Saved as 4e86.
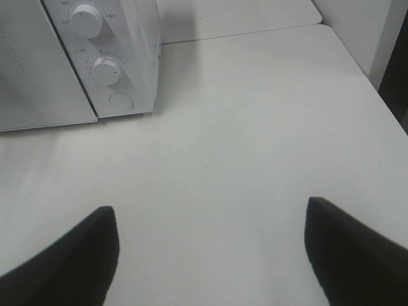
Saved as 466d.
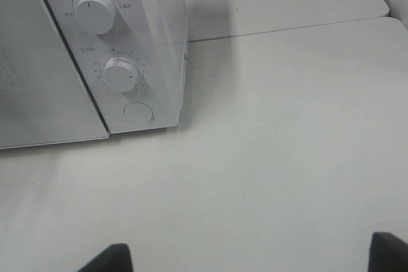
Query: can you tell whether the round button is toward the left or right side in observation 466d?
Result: left
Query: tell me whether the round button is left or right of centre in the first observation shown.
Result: left
